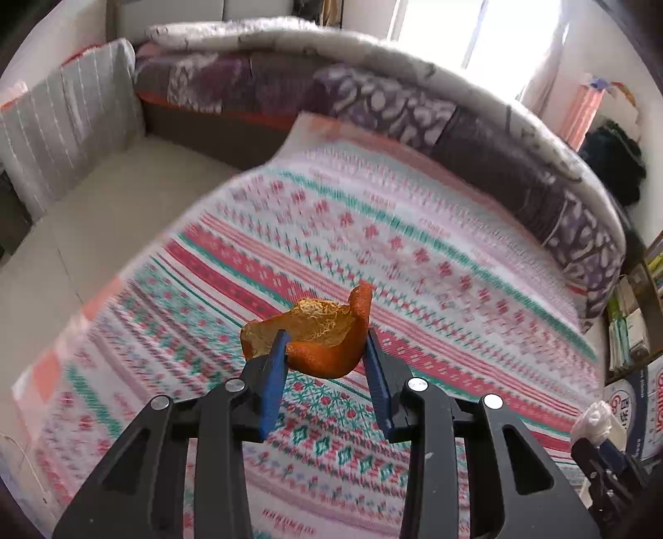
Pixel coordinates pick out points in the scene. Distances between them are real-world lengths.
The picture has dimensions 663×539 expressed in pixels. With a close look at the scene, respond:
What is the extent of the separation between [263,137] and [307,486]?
24.69 inches

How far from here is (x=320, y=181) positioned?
28.6 cm

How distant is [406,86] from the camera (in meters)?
0.39

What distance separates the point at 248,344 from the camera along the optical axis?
12.8cm

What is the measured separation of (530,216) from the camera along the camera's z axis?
0.33 m

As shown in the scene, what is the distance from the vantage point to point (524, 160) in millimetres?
317

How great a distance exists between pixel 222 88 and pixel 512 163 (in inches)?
26.15

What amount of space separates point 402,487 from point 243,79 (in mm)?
735

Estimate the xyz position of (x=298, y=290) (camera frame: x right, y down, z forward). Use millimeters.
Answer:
(-23, 13, 213)

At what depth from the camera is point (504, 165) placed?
32.6 cm

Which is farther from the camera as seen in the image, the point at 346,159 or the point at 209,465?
the point at 346,159

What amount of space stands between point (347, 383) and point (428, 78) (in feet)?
1.79

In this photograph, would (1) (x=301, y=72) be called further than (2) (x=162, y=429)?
Yes

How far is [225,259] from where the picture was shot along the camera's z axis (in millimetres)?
218

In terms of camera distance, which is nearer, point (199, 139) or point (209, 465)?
point (209, 465)

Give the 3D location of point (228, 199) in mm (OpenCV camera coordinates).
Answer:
(-107, -82, 256)

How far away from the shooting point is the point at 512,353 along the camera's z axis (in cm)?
20.9

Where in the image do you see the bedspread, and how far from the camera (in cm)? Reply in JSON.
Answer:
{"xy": [174, 290], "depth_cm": 19.2}
